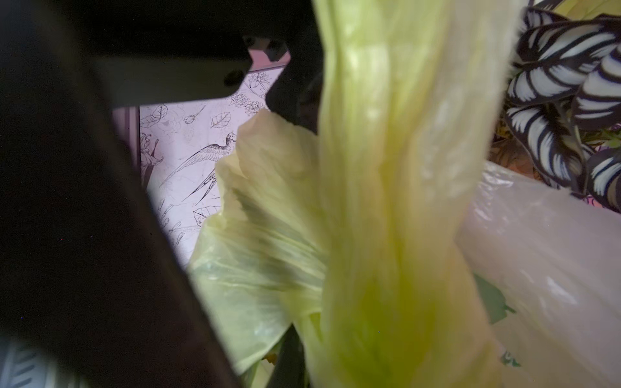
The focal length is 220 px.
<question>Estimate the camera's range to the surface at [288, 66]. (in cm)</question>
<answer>7.8cm.</answer>
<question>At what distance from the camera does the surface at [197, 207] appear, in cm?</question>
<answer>34.0cm.</answer>
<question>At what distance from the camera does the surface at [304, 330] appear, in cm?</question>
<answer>7.6cm.</answer>
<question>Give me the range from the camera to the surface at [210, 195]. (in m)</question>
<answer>0.350m.</answer>
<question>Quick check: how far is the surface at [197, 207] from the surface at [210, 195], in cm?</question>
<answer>2.4cm.</answer>
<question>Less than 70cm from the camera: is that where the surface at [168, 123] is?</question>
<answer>Yes.</answer>
